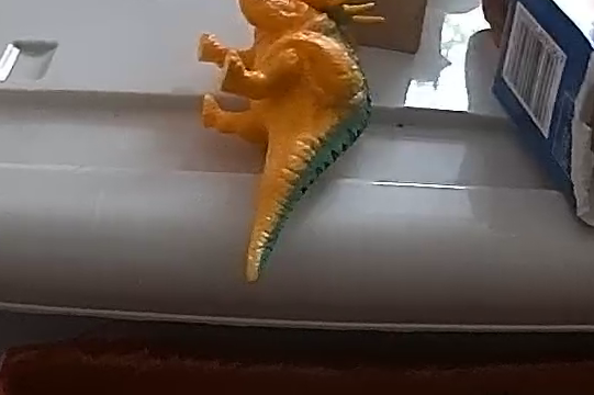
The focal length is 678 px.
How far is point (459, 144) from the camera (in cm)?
21.0
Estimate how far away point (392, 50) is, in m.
0.241
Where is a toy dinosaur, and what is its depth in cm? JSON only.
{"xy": [295, 60], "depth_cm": 17.8}
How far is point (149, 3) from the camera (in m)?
0.258
